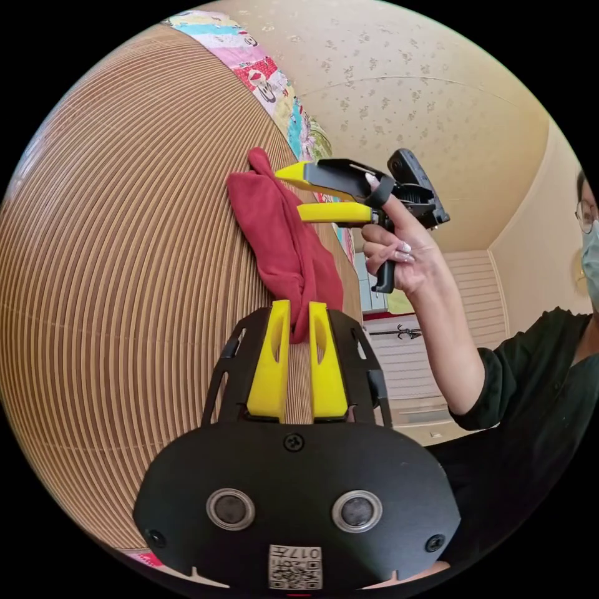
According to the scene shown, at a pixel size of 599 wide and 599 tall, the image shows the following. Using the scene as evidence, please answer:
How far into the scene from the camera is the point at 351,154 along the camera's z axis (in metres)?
1.104
